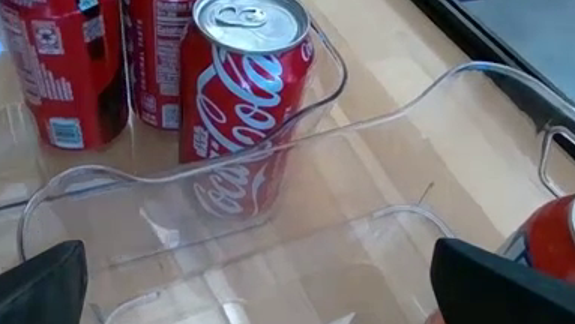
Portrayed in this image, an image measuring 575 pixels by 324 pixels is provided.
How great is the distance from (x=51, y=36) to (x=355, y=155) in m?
0.21

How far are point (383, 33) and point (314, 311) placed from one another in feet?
0.93

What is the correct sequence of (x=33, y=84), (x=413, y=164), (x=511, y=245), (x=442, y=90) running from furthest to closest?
(x=442, y=90)
(x=413, y=164)
(x=33, y=84)
(x=511, y=245)

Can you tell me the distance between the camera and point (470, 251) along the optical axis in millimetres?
107

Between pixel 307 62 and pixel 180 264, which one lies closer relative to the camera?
pixel 307 62

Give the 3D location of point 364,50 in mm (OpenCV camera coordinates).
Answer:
(64, -96, 445)

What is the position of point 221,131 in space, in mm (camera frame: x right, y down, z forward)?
(-33, -15, 239)

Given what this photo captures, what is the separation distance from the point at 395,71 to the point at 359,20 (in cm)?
7.3

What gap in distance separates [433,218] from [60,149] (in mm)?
252

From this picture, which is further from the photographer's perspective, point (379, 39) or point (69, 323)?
point (379, 39)

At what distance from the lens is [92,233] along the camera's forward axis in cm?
28.1

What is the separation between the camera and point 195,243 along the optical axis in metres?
0.29

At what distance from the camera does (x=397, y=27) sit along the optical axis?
1.561ft

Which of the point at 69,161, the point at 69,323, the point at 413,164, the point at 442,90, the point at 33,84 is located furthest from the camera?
the point at 442,90

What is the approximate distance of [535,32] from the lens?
2.15 meters

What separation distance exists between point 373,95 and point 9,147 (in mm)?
275

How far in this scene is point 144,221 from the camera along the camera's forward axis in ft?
0.96

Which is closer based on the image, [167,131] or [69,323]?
[69,323]

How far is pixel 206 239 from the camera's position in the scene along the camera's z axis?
0.29 metres

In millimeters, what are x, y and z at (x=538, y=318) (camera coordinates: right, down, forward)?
(40, 25, 83)

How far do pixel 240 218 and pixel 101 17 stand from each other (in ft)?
0.47

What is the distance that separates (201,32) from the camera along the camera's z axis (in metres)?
0.22

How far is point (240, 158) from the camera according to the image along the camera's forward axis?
24.8 cm
